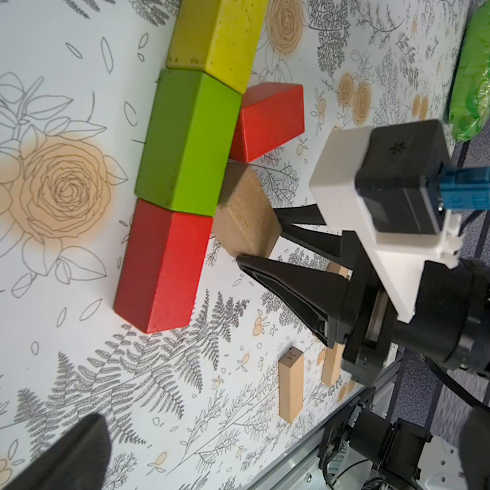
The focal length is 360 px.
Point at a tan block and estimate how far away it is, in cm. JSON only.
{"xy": [247, 227], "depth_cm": 21.5}
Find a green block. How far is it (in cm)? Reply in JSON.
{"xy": [193, 120], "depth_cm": 16.5}
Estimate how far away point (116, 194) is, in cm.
17.5
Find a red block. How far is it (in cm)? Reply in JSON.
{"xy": [164, 256], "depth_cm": 17.1}
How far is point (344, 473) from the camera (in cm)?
57.5
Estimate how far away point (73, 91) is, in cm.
14.8
